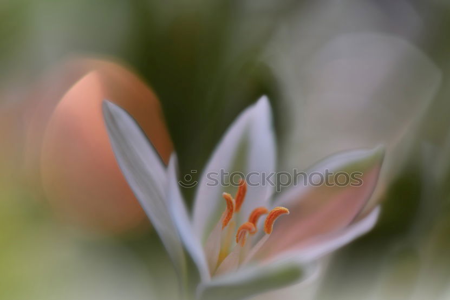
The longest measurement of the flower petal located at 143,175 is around 2.3 cm.
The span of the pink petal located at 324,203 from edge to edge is 0.9 cm.
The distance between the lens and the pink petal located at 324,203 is 10.4 cm.
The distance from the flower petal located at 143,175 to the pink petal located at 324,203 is 2.6 cm.
